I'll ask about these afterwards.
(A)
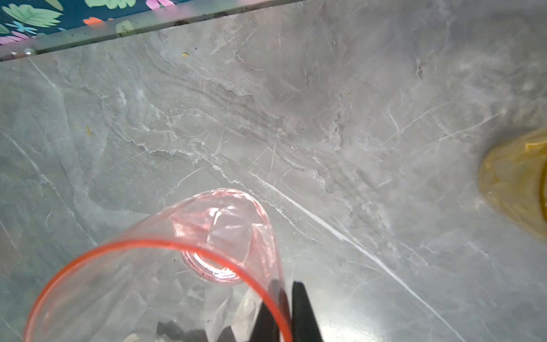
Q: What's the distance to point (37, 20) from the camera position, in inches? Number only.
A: 14.2
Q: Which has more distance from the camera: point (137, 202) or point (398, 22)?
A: point (137, 202)
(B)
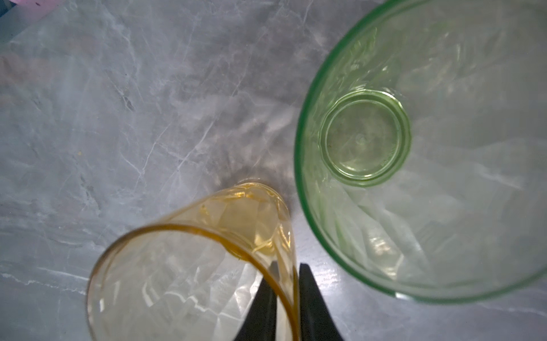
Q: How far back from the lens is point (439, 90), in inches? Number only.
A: 5.1
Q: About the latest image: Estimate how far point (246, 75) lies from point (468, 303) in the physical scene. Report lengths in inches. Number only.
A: 9.5
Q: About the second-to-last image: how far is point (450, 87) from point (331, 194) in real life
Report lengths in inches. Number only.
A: 5.7
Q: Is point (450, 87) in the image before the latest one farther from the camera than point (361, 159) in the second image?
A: Yes
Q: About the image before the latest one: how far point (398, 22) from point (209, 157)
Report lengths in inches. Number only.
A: 9.5
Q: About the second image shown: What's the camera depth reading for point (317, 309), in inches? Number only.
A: 2.6
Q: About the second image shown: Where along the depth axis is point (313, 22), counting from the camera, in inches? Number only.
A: 5.2
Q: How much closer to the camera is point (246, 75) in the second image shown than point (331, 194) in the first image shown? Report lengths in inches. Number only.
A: 3.9
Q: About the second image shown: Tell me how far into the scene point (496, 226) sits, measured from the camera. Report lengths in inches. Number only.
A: 5.5
